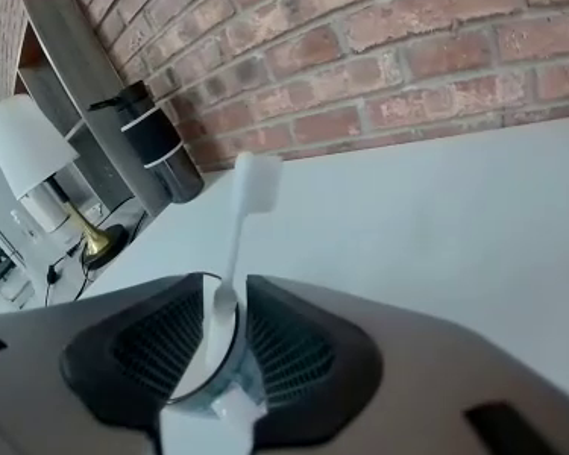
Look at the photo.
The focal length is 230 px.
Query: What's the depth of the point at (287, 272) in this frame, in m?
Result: Roughly 0.247 m
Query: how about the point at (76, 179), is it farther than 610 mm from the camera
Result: Yes
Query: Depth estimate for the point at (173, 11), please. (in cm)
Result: Roughly 23.7 cm
